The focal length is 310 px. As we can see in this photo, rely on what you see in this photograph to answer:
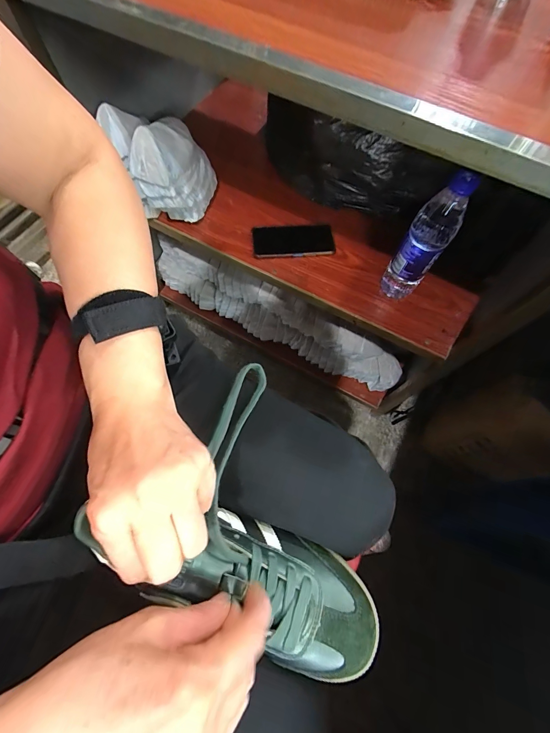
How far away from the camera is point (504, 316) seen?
0.435 meters

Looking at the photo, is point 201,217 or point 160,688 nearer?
point 160,688

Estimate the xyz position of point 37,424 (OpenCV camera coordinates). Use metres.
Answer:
(-0.187, 0.046, 0.243)

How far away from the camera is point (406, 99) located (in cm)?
29.0

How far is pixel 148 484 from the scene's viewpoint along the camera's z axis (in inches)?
6.43

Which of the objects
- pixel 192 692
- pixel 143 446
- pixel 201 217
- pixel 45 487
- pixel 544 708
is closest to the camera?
pixel 192 692

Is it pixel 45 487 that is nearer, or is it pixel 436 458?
pixel 45 487

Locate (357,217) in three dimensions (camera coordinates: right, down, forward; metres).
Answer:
(0.179, -0.325, 0.675)

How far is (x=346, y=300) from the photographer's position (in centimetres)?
58.8

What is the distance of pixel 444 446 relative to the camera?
821 millimetres

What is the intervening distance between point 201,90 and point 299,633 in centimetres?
104.7

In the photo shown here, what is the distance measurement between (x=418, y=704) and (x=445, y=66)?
4.451ft

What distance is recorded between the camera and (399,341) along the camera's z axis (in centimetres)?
57.0

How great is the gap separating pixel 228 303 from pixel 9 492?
0.717 m

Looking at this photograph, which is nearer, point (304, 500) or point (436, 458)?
point (304, 500)

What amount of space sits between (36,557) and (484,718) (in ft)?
3.797

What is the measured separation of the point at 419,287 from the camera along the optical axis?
60.2 cm

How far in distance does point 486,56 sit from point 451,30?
63mm

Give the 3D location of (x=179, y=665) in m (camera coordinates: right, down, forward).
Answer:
(-0.044, 0.136, 0.141)

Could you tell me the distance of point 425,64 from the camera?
326 millimetres

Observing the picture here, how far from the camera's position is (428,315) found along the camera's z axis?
1.912ft

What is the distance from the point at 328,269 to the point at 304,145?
0.810 feet

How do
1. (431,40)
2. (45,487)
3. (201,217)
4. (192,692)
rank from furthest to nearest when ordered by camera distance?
(201,217), (431,40), (45,487), (192,692)
